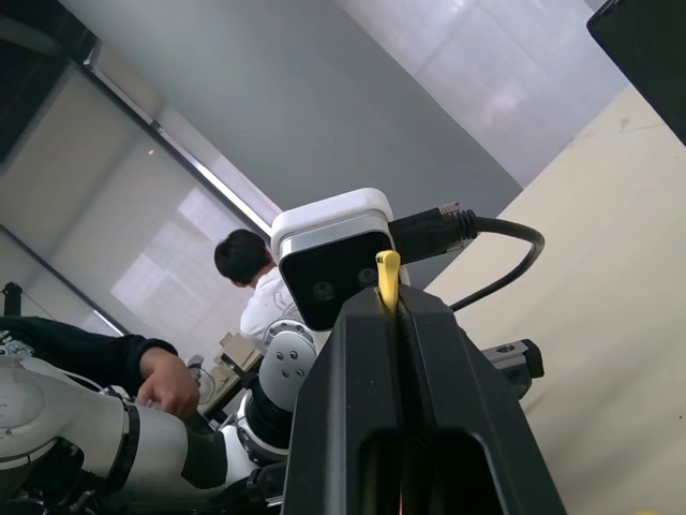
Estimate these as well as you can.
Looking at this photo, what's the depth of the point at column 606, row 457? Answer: Roughly 0.218 metres.
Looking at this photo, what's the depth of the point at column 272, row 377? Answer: Roughly 0.272 metres.
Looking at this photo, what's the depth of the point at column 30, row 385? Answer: Roughly 0.228 metres.
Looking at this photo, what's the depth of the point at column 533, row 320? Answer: Roughly 0.362 metres.
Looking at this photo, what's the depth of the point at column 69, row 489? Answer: Roughly 0.227 metres.
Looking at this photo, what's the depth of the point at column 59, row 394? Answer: Roughly 0.239 metres.
